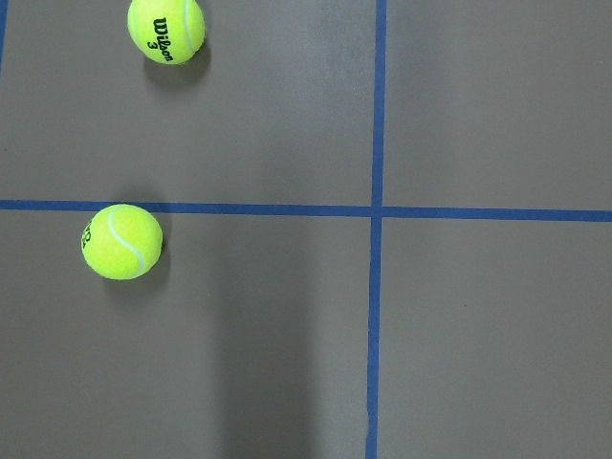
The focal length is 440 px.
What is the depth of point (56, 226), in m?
0.443
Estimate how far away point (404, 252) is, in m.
0.410
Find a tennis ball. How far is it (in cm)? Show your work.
Pixel: (121, 238)
Endpoints: (121, 204), (121, 279)
Size in pixels = 279 - 204 = 75 px
True size ~ 6.6 cm
Distance = focal length * true size / size in pixels = 440 * 6.6 / 75 = 38.7 cm
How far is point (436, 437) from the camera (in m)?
0.395
